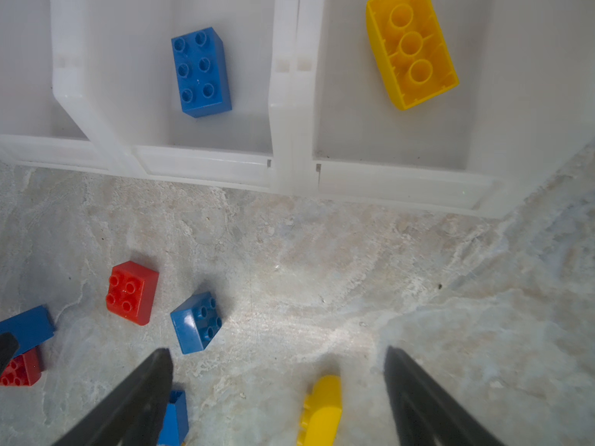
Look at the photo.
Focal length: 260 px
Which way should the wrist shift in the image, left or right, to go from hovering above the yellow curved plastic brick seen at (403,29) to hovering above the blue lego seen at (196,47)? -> left
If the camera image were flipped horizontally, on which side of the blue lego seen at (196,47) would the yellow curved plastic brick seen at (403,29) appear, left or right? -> left
